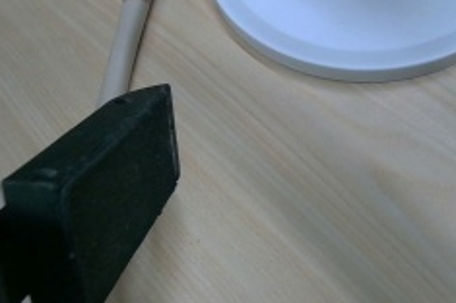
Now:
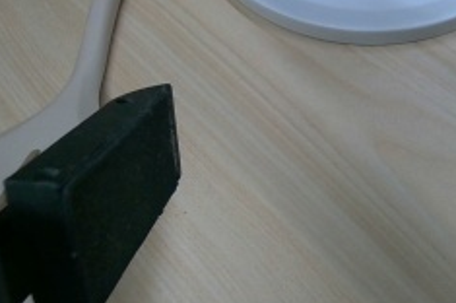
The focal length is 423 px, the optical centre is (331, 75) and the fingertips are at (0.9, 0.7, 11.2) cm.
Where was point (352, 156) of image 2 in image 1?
[353, 185]
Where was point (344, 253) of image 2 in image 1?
[347, 276]
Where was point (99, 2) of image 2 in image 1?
[119, 45]
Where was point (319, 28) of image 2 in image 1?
[320, 67]
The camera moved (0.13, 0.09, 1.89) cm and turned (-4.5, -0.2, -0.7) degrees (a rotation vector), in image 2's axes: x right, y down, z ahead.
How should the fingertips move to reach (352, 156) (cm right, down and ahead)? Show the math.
Match in image 1: (353, 185)
Lens distortion: small
With the camera's turn undone = (353, 185) rotated by (4.5, 0.2, 0.7) degrees = (353, 150)
Parallax in y = 150 - 156 = -6 px, too small to triangulate
Depth ≈ 18.6 cm
Right of the camera = (x - centre x) * depth / focal length = (352 - 331) * 18.6 / 423 = 0.9 cm
Down from the camera = (y - centre y) * depth / focal length = (156 - 75) * 18.6 / 423 = 3.6 cm
From the fingertips = (right, down, depth) - fingertips = (0.9, 3.6, 18.6) - (0.9, 0.7, 11.2) = (0.0, 2.9, 7.4) cm
Between the fingers? no
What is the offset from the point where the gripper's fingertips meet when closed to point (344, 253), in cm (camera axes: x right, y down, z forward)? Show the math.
Match in image 1: (347, 276)
Lens distortion: small
With the camera's turn undone = (347, 276) rotated by (4.5, 0.2, 0.7) degrees = (346, 237)
Parallax in y = 237 - 253 = -16 px
Pixels from centre = 237 - 75 = 162 px
Depth = (focal length * move down - pixels from centre * move ahead) / parallax = (423 * 0.09 - 162 * 1.89) / (-16) = (38.07 - 306.18) / (-16) = -268.11 / (-16) = 16.8 cm
Right of the camera = (x - centre x) * depth / focal length = (344 - 331) * 16.8 / 423 = 0.5 cm
Down from the camera = (y - centre y) * depth / focal length = (253 - 75) * 16.8 / 423 = 7.1 cm
From the fingertips = (right, down, depth) - fingertips = (0.5, 7.1, 16.8) - (0.9, 0.7, 11.2) = (-0.4, 6.4, 5.6) cm
Between the fingers? no
